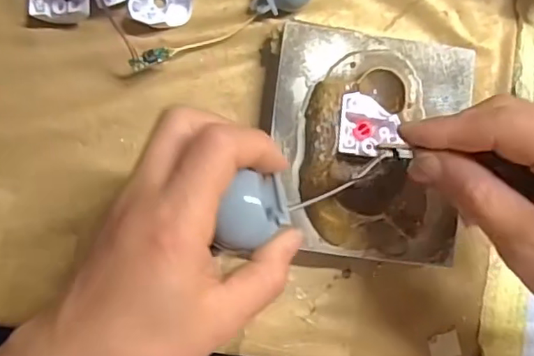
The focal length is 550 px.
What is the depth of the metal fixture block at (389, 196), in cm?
29.0
